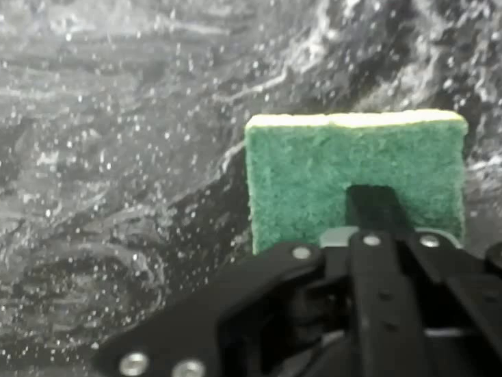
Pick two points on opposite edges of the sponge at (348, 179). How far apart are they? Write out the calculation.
True size: about 7.0 cm
Opposite edges: (247, 184), (464, 174)
Size in pixels = sqrt((464 - 247)^2 + (184 - 174)^2) = 217 px
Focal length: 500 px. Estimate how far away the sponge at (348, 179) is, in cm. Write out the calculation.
Distance = focal length * true size / size in pixels = 500 * 7.0 / 217 = 16.1 cm
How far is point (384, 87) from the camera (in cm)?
16.8
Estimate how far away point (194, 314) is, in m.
0.097
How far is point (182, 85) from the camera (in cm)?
17.3
